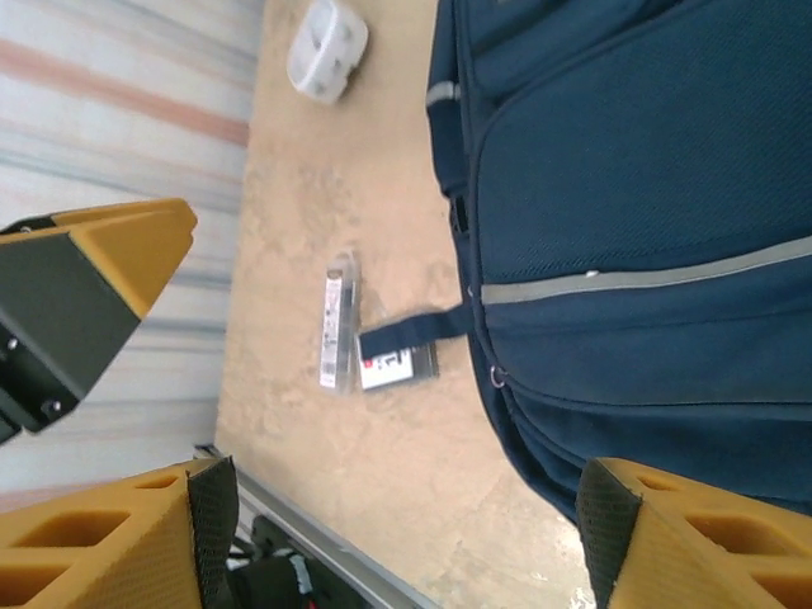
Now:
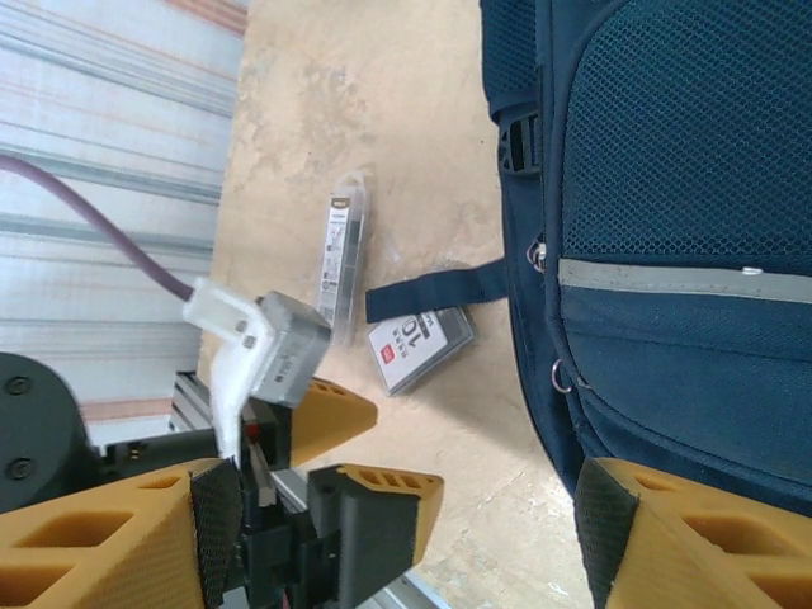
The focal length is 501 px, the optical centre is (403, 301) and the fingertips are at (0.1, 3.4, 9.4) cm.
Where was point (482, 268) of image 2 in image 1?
[452, 311]
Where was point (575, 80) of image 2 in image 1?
[480, 163]
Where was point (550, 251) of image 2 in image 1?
[474, 281]
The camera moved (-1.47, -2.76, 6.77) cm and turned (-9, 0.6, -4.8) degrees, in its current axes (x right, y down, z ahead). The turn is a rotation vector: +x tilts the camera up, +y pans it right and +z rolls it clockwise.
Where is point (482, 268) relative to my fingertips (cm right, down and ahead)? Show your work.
Same point in image 1: (452, 311)
Lens distortion: small
Corrected for the turn = (452, 311) rotated by (9, -0.6, 4.8) degrees = (449, 236)
Shift in x = 449 − 482 = -33 px
Pixels from centre = 449 − 403 = 46 px
Depth = (focal length × move right − pixels from centre × move ahead) ÷ shift = (501 × (-1.47) − 46 × 6.77) ÷ (-33) = (-736.47 − 311.42) ÷ (-33) = -1047.89 ÷ (-33) = 31.8 cm
Right of the camera = (x − centre x) × depth ÷ focal length = (482 − 403) × 31.8 ÷ 501 = 5.0 cm
Down from the camera = (y − centre y) × depth ÷ focal length = (268 − 301) × 31.8 ÷ 501 = -2.1 cm
From the fingertips = (right, down, depth) − fingertips = (5.0, -2.1, 31.8) − (0.1, 3.4, 9.4) = (4.9, -5.5, 22.4) cm
Would closing now pinch that exact spot? no
